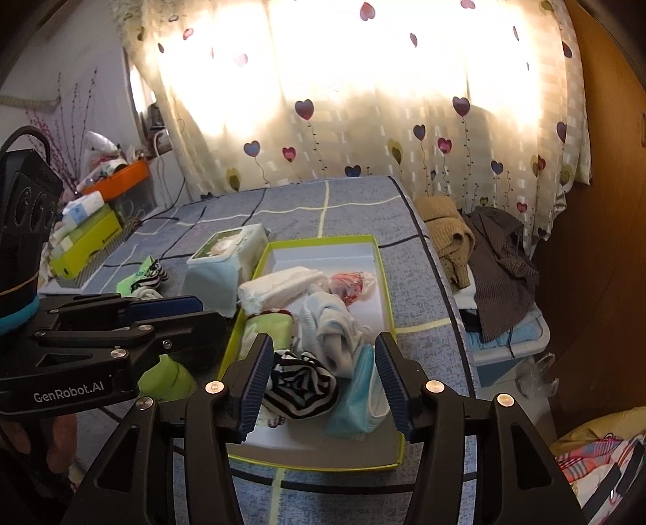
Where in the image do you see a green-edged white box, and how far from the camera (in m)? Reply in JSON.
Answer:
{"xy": [384, 283], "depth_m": 0.265}

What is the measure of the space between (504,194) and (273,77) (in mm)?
814

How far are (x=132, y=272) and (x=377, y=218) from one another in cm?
52.0

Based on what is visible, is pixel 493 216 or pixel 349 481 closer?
pixel 349 481

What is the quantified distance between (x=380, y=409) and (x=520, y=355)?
63.0cm

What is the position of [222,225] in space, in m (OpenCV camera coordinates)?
(-0.222, -0.108, 0.514)

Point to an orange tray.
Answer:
[117,178]

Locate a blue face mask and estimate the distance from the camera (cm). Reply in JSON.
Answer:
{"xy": [363, 400], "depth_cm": 16.4}

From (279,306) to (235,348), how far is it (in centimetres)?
6.4

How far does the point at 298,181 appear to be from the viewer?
2.261ft

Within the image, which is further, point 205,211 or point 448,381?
point 205,211

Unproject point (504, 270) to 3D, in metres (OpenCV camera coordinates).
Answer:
(0.510, -0.011, 0.558)

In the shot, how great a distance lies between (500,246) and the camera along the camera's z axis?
1.957 feet

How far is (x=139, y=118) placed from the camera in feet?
1.979

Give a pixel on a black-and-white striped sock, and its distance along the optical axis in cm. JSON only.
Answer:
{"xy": [301, 388], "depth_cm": 17.0}

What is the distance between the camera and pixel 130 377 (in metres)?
0.067

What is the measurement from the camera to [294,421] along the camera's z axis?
186 millimetres

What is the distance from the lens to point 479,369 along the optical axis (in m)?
0.567

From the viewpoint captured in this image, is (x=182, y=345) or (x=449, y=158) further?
(x=449, y=158)

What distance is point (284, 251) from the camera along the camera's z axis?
0.357 metres

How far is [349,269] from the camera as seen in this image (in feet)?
1.104
